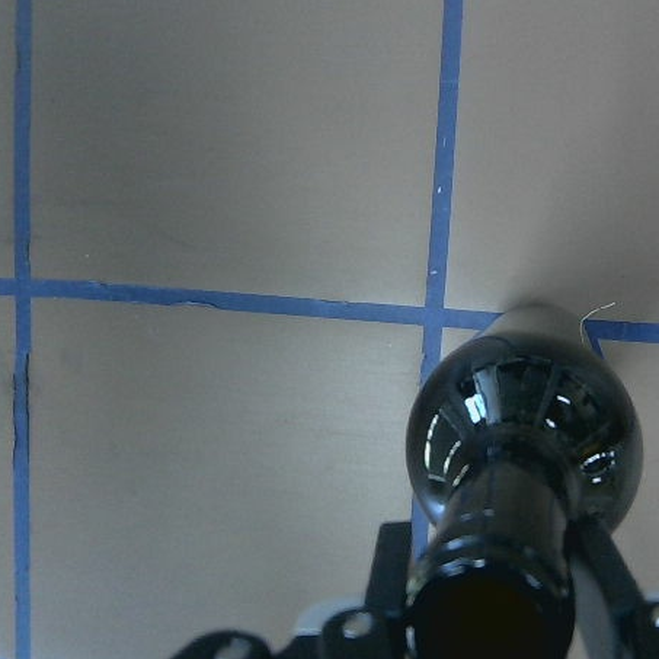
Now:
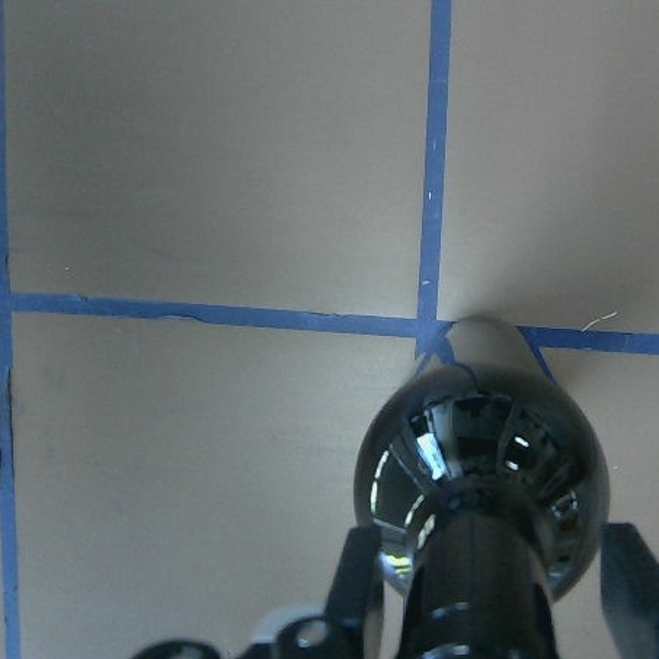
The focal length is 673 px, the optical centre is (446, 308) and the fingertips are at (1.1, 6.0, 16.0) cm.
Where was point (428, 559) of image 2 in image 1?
[459, 499]
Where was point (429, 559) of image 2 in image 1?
[460, 499]
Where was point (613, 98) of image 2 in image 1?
[618, 98]
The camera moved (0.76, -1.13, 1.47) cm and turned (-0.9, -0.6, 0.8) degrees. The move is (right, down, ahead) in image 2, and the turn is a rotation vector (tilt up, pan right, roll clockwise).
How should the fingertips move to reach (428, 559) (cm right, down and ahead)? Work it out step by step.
Match in image 1: (459, 499)
Lens distortion: small
With the camera's turn undone = (459, 499) rotated by (0.9, 0.6, -0.8) degrees = (469, 487)
Shift in y = 487 - 559 = -72 px
Pixels from centre = 487 - 308 = 179 px
Depth = (focal length * move down - pixels from centre * move ahead) / shift = (673 * (-1.13) - 179 * 1.47) / (-72) = (-760.49 - 263.13) / (-72) = -1023.62 / (-72) = 14.2 cm
Right of the camera = (x - centre x) * depth / focal length = (428 - 446) * 14.2 / 673 = -0.4 cm
Down from the camera = (y - centre y) * depth / focal length = (559 - 308) * 14.2 / 673 = 5.3 cm
From the fingertips = (right, down, depth) - fingertips = (-0.4, 5.3, 14.2) - (1.1, 6.0, 16.0) = (-1.5, -0.7, -1.8) cm
Between the fingers? yes
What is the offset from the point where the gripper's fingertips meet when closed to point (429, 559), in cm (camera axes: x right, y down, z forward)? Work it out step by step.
Match in image 1: (460, 499)
Lens distortion: small
With the camera's turn undone = (460, 499) rotated by (0.9, 0.6, -0.8) degrees = (470, 487)
Shift in y = 487 - 559 = -72 px
Pixels from centre = 487 - 308 = 179 px
Depth = (focal length * move down - pixels from centre * move ahead) / shift = (673 * (-1.13) - 179 * 1.47) / (-72) = (-760.49 - 263.13) / (-72) = -1023.62 / (-72) = 14.2 cm
Right of the camera = (x - centre x) * depth / focal length = (429 - 446) * 14.2 / 673 = -0.4 cm
Down from the camera = (y - centre y) * depth / focal length = (559 - 308) * 14.2 / 673 = 5.3 cm
From the fingertips = (right, down, depth) - fingertips = (-0.4, 5.3, 14.2) - (1.1, 6.0, 16.0) = (-1.5, -0.7, -1.8) cm
Between the fingers? yes
